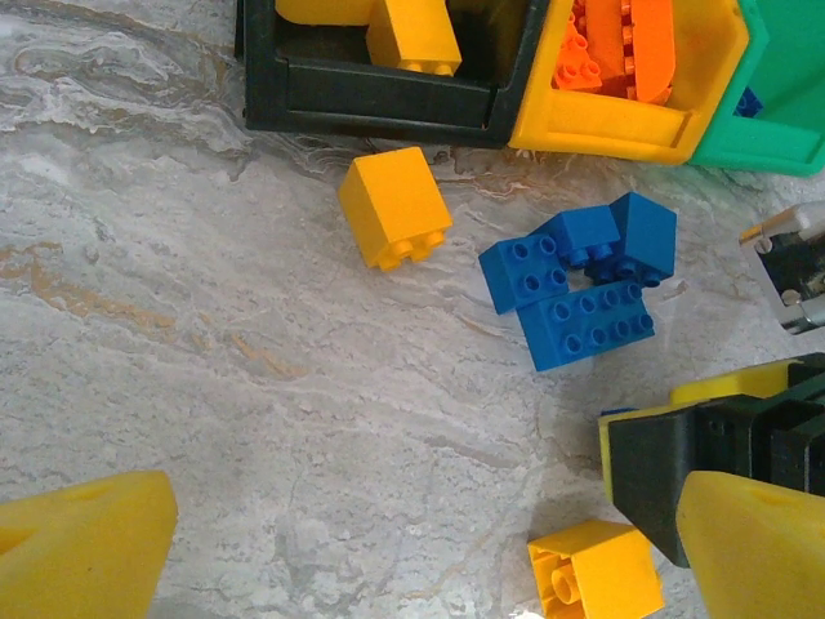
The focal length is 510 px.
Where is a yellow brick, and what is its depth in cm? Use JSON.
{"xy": [396, 213], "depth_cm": 20.6}
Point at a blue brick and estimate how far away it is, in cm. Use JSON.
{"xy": [571, 328], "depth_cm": 23.8}
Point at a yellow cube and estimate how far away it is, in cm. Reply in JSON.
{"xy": [594, 570], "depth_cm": 19.6}
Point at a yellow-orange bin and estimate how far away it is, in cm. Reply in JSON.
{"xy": [562, 121], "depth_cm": 24.4}
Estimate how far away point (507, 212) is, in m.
0.27
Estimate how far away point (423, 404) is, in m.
0.22
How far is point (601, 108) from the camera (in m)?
0.25
